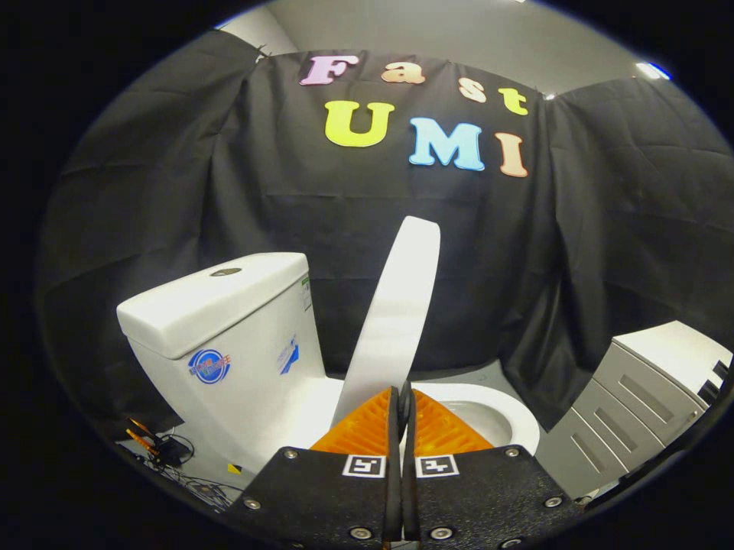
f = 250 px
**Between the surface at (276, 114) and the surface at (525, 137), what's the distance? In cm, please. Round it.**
About 129 cm.

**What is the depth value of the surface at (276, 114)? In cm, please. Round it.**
I'd say 88 cm.

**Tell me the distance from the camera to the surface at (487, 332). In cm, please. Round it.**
Maybe 108 cm.

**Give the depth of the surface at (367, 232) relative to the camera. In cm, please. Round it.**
Somewhere near 99 cm.

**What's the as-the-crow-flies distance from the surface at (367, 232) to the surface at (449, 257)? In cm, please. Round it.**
It comes to 37 cm.

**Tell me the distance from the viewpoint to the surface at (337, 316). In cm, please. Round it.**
Approximately 102 cm.

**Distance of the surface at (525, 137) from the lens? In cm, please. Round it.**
Maybe 97 cm.

